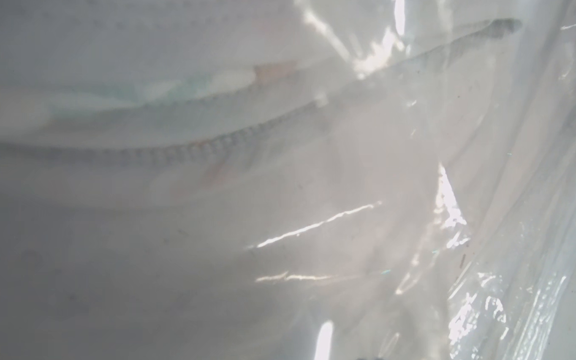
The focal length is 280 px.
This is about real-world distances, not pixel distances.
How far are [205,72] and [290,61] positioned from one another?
21 mm

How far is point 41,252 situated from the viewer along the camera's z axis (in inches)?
3.04

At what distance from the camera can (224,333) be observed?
95 millimetres

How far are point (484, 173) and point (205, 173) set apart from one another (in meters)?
0.114

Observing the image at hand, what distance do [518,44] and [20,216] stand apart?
0.565 ft

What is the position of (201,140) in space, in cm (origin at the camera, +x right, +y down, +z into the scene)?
(-2.1, -0.9, 7.8)

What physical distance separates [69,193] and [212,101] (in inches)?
1.45

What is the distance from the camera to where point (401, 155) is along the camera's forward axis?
0.315ft

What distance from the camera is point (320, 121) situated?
85mm

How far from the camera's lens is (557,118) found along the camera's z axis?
13.4 cm

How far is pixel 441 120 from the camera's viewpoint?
99 millimetres

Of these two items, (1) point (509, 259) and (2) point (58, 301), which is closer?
(2) point (58, 301)

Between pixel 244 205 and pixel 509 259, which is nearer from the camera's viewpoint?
pixel 244 205

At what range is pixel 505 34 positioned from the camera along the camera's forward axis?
105 mm

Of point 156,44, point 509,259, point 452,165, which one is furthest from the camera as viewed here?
point 509,259

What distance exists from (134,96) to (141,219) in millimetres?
29

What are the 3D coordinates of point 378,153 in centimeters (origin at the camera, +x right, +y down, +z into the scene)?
(3.1, -0.8, 9.3)

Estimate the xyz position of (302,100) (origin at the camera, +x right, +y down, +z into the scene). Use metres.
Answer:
(0.005, -0.021, 0.083)

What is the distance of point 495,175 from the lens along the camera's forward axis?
117mm

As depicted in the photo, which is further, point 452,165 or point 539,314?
point 539,314

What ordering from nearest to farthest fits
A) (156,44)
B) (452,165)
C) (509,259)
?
(156,44), (452,165), (509,259)

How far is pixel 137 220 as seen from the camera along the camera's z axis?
0.269 feet

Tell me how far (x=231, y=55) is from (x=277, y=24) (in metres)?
0.014
